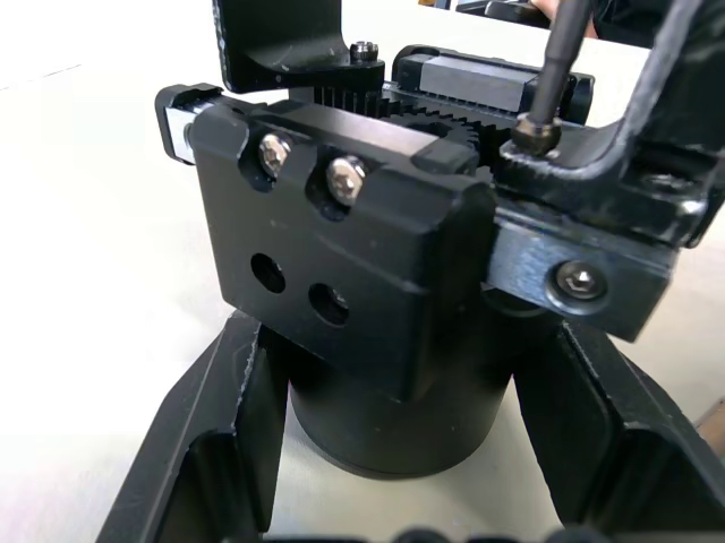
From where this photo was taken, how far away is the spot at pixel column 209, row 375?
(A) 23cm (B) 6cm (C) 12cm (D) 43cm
(B)
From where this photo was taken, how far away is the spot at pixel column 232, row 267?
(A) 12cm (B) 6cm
(B)
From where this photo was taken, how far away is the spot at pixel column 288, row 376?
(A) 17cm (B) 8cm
(B)
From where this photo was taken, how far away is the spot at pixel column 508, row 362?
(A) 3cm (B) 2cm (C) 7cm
(C)
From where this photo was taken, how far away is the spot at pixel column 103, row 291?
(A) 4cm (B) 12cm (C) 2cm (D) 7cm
(B)
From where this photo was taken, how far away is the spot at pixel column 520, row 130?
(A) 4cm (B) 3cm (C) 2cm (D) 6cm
(D)
